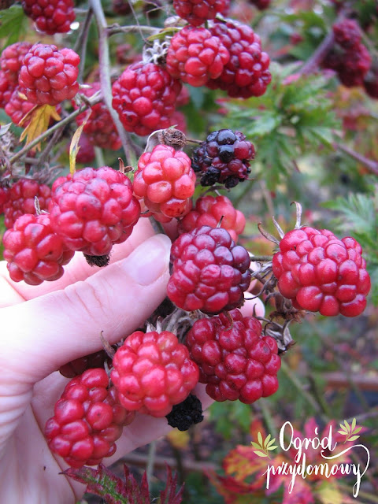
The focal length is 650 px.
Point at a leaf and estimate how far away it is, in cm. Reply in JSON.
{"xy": [75, 142], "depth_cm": 16.7}
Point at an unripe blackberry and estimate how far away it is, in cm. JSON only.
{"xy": [87, 420], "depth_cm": 15.8}
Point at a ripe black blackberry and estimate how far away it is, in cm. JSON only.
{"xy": [224, 158], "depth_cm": 16.6}
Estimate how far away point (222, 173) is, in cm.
16.7
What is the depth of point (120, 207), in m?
0.152
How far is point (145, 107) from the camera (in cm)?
18.1
